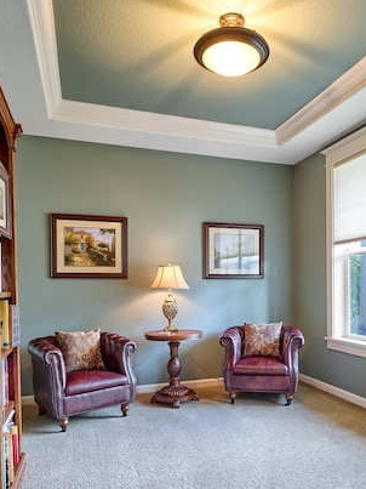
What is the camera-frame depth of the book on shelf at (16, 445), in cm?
238.9
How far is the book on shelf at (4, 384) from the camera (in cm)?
225.6
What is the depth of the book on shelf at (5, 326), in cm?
232.0
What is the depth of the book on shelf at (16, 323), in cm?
240.8
